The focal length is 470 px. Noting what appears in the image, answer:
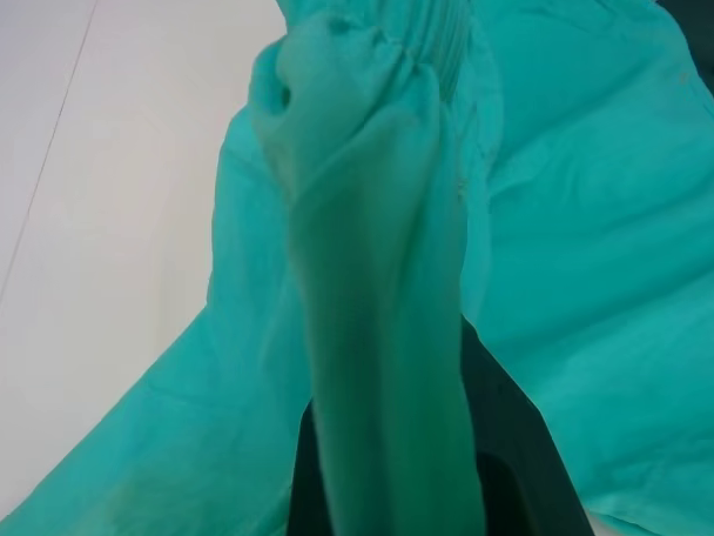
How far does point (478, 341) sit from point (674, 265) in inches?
6.26

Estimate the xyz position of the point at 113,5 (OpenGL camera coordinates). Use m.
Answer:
(-0.209, 0.226, -0.398)

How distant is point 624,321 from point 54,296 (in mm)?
283

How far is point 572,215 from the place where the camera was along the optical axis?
0.642 feet

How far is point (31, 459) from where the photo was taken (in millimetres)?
207

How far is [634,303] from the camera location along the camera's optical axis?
18.1 centimetres

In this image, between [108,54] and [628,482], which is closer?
[628,482]

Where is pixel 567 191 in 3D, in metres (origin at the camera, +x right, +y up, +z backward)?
(0.092, 0.033, -0.199)

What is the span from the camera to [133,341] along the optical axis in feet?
0.746

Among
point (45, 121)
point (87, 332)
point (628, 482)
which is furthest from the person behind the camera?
point (45, 121)

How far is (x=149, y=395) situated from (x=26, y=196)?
19.9 cm

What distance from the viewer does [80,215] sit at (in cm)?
28.2

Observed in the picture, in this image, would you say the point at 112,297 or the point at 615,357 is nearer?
the point at 615,357

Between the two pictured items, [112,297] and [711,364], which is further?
[112,297]

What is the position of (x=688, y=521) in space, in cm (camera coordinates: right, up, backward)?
(11.3, -8.6, -15.3)

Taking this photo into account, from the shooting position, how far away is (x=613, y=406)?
171 millimetres

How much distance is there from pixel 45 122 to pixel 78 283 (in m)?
0.159

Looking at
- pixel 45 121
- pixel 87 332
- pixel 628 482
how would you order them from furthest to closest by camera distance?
pixel 45 121 → pixel 87 332 → pixel 628 482

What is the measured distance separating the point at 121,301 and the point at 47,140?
0.167 metres

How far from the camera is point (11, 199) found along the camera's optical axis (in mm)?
304

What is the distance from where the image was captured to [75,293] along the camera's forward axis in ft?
0.829

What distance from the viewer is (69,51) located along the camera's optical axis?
37.8 centimetres
